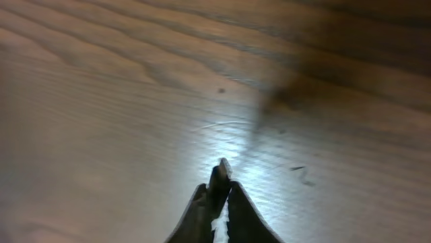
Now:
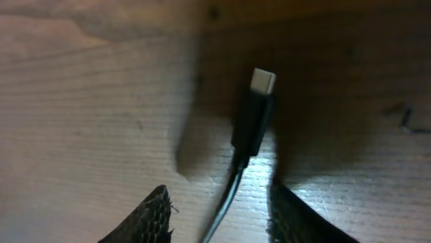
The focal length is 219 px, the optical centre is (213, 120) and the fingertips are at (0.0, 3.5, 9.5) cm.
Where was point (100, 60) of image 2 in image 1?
[148, 90]
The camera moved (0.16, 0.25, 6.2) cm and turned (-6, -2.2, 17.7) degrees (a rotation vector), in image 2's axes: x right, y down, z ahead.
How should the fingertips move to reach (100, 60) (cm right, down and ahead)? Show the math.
Match in image 1: (148, 90)
Lens distortion: small
Without the rotation = (148, 90) rotated by (6, 2.2, -17.7) degrees = (146, 87)
Shift in x = 146 − 100 = 46 px
Pixels from centre = 146 − 213 = -67 px
Depth = (focal length × move right − pixels from centre × move ahead) ÷ shift = (219 × 0.16 − (-67) × 6.2) ÷ 46 = (35.04 − (-415.4)) ÷ 46 = 450.44 ÷ 46 = 9.8 cm
Right of the camera = (x − centre x) × depth ÷ focal length = (100 − 213) × 9.8 ÷ 219 = -5.1 cm
Down from the camera = (y − centre y) × depth ÷ focal length = (60 − 120) × 9.8 ÷ 219 = -2.7 cm
Offset = (right, down, depth) − fingertips = (-5.1, -2.7, 9.8) − (0.0, 3.5, 9.5) = (-5.1, -6.2, 0.3) cm
Between the fingers? no
